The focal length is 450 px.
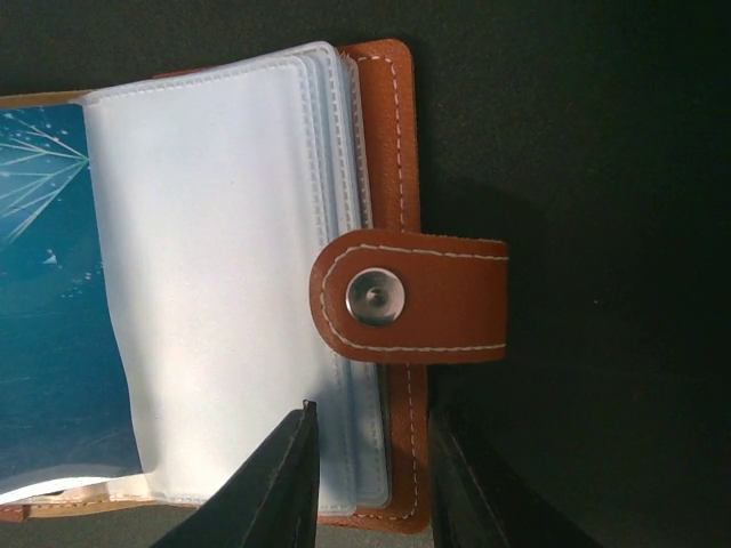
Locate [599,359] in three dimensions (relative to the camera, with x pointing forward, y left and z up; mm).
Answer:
(88, -47, -17)

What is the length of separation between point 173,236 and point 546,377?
8.3 cm

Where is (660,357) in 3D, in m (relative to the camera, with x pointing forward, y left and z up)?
(0.086, -0.058, -0.016)

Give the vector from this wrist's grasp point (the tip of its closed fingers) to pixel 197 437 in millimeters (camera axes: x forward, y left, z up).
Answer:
(4, 40, -3)

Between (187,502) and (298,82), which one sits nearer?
(298,82)

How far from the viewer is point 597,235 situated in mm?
86

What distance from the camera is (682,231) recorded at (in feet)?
0.272

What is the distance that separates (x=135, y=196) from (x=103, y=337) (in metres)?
0.033

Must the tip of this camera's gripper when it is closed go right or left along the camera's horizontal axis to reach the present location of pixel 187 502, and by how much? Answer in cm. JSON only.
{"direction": "left", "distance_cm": 4.3}

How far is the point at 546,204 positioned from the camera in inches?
3.47

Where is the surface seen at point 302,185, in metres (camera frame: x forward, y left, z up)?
(0.086, 0.011, 0.017)

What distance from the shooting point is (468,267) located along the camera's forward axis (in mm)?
75

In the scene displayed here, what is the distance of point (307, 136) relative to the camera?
8.4 centimetres

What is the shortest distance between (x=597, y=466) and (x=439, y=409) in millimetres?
36

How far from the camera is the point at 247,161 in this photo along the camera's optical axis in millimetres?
88

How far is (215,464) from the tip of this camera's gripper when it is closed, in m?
0.037

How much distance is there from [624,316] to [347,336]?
5.5 cm

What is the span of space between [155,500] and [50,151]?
83 millimetres

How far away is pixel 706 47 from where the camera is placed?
0.079 metres

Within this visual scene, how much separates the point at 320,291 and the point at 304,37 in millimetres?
59

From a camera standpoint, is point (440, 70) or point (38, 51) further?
point (38, 51)

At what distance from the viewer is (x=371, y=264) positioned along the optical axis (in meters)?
0.073

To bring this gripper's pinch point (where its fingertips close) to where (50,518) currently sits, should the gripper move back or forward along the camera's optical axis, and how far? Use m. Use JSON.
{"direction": "forward", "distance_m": 0.030}

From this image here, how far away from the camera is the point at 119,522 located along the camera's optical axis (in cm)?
12.1
